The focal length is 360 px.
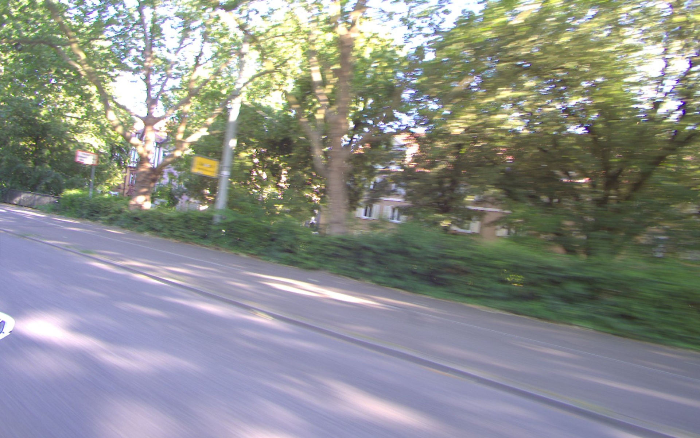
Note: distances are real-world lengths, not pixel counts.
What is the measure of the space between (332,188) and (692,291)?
8485 millimetres

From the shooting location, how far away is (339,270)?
10.2 meters

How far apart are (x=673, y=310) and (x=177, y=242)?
1486 cm

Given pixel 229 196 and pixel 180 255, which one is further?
pixel 229 196

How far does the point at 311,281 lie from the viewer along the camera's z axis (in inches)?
353

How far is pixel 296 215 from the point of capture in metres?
14.0

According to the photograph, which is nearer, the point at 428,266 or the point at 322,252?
the point at 428,266

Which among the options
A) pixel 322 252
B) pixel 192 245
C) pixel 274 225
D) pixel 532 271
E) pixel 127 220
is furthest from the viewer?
pixel 127 220

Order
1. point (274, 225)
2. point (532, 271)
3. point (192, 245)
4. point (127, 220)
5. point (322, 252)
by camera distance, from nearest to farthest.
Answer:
point (532, 271), point (322, 252), point (274, 225), point (192, 245), point (127, 220)

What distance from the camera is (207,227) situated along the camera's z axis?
1386 cm

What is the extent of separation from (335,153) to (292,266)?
3.61 meters

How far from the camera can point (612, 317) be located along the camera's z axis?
7.30 m

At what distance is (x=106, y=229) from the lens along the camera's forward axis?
624 inches

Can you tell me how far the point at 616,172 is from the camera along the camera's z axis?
62.6ft

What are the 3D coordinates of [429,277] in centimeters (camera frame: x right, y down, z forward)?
(208, 124, 955)

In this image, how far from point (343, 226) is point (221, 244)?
16.9 ft

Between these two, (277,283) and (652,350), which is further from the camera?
(277,283)

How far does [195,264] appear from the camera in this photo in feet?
31.4

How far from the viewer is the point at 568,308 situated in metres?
7.41

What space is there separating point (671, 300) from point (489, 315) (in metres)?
3.18

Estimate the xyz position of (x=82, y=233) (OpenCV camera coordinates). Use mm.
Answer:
(-10439, 152, 13953)

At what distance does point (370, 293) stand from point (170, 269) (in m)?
4.72

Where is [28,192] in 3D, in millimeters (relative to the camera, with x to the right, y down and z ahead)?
(-21830, -2332, 24316)
